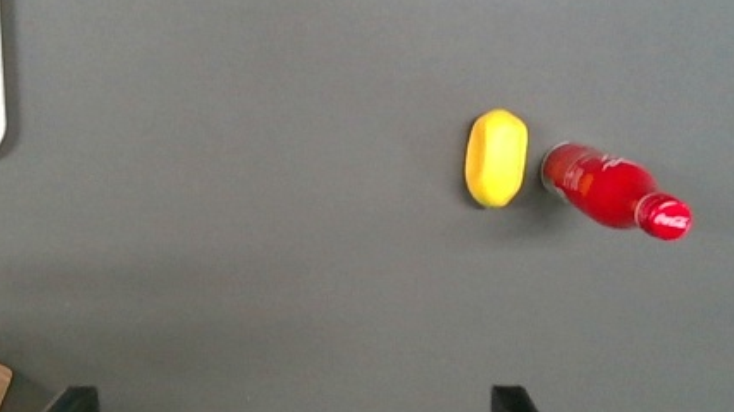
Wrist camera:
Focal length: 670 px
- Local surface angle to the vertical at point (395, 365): 90 degrees
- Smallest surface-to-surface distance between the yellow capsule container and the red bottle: 0.02 m
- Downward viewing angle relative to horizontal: 77 degrees
